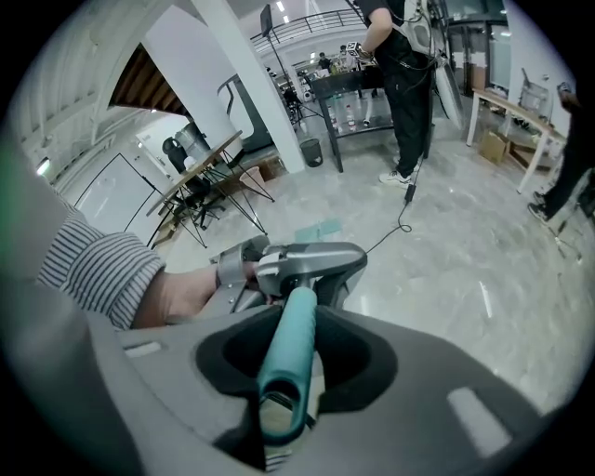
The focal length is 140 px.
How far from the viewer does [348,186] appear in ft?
3.988

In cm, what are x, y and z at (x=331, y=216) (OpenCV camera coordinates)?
(26.4, -16.1, 109.2)

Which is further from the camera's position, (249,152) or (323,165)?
(249,152)

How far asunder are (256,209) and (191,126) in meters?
2.653

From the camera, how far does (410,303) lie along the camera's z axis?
579mm

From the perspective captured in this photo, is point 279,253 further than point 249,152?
No

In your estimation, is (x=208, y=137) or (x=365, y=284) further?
(x=208, y=137)

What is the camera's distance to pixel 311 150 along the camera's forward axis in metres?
1.461

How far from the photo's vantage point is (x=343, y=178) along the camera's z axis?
1.300 meters

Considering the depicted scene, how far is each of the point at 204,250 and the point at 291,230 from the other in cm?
115.8

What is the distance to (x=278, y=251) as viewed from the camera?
6.28 inches

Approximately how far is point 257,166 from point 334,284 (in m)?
1.851

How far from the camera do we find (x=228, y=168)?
6.328 feet

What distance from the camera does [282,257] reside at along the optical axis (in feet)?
0.492

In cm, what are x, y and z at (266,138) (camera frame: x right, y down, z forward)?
(-44.8, -138.4, 171.1)

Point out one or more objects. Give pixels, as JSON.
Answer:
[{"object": "teal mop handle", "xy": [290, 344]}]

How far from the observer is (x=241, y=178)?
161.9 cm

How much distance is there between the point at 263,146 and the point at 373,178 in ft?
5.192
